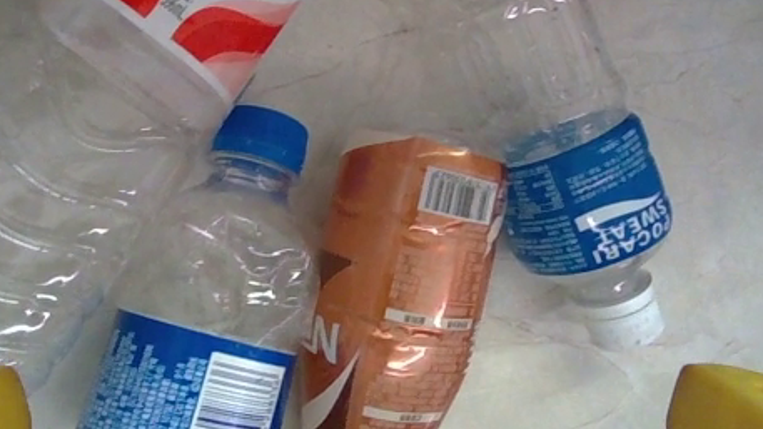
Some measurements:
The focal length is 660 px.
1. Sweeping your eyes right to left across the picture, which one do you see second, the crushed brown bottle at (403, 311) or the blue-capped bottle at (211, 361)?
The blue-capped bottle.
2. If the camera were pointing due south, would the crushed brown bottle at (403, 311) be west or east of the blue-capped bottle at (211, 361)?
West.
